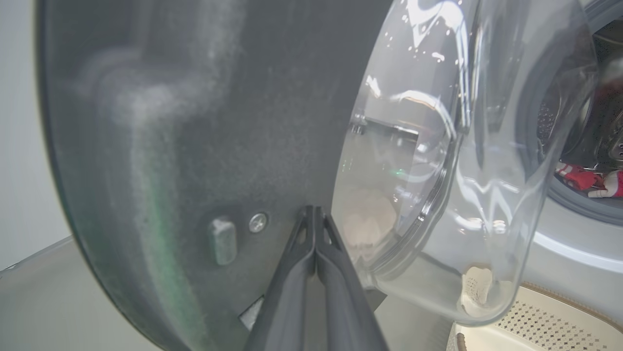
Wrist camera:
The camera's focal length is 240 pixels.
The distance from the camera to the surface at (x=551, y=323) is 0.441 meters.
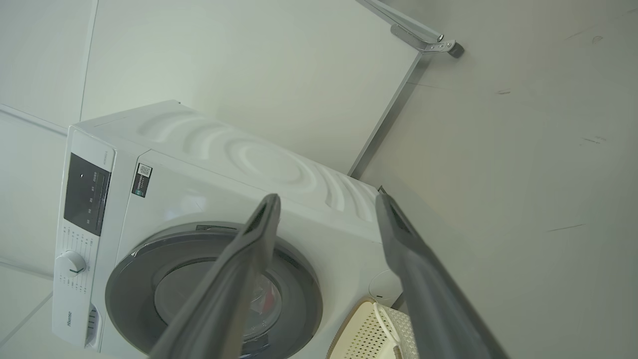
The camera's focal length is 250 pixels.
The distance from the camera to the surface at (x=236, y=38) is 0.835 meters.
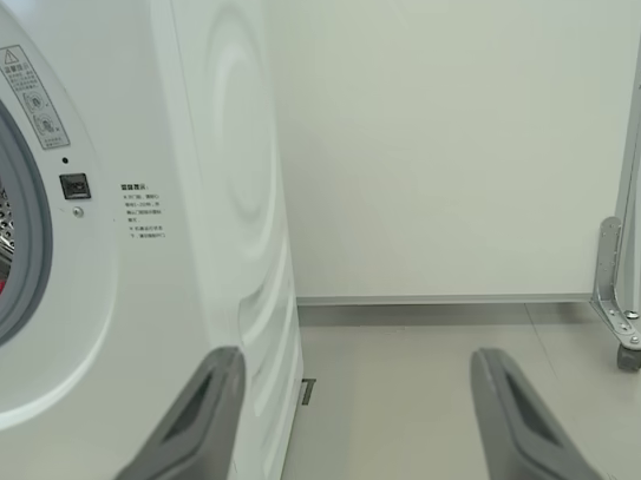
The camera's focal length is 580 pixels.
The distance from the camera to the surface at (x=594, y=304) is 1.102 meters.
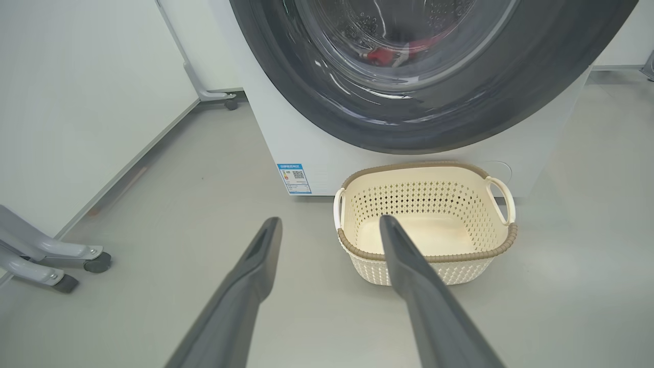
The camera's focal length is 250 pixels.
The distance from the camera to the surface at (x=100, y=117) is 0.776 meters.
